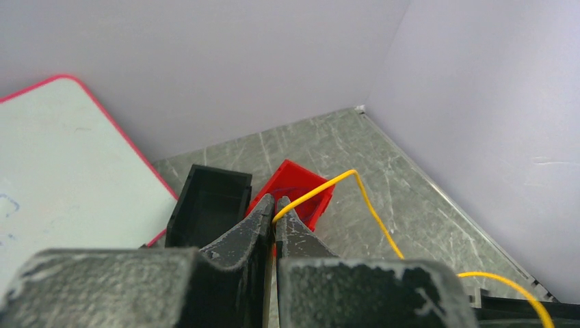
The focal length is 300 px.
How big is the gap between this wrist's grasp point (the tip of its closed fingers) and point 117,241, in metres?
0.439

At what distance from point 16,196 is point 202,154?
0.349 meters

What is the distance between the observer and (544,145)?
1.904 ft

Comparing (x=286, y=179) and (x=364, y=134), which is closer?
(x=286, y=179)

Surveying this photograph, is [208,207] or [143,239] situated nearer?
[143,239]

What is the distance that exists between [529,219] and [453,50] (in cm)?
41.3

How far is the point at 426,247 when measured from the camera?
63.9 cm

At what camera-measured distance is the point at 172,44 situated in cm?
51.1

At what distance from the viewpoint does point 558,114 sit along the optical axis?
0.548 meters

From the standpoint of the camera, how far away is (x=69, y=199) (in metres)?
0.445

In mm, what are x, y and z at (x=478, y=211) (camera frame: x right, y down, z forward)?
(476, 115, 737)

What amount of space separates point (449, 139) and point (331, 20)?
1.362 feet

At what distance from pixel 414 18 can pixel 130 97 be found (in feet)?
2.221

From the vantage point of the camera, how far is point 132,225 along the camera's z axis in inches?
19.38

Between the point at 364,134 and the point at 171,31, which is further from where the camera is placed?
the point at 364,134

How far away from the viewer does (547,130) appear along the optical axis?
0.569 metres

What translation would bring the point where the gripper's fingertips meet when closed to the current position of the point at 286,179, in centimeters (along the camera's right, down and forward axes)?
(0.1, 1.2, 48.6)

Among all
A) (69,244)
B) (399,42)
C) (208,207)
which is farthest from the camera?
(399,42)

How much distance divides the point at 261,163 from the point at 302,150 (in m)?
0.119

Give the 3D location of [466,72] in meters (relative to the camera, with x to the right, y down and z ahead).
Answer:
(0.401, -0.212, 0.662)

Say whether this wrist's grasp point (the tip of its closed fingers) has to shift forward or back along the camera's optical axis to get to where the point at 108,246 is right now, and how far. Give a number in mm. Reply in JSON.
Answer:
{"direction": "forward", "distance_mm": 318}

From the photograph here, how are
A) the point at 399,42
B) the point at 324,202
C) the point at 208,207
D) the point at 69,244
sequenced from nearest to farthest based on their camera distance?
the point at 69,244 < the point at 324,202 < the point at 208,207 < the point at 399,42

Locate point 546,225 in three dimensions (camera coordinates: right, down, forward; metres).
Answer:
(0.547, 0.126, 0.620)

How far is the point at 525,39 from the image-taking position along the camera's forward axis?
1.819ft

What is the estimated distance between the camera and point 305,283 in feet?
0.106

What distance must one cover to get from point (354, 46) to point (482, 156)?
0.408 meters

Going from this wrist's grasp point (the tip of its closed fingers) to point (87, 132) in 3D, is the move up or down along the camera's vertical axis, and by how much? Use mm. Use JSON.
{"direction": "up", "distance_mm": 70}
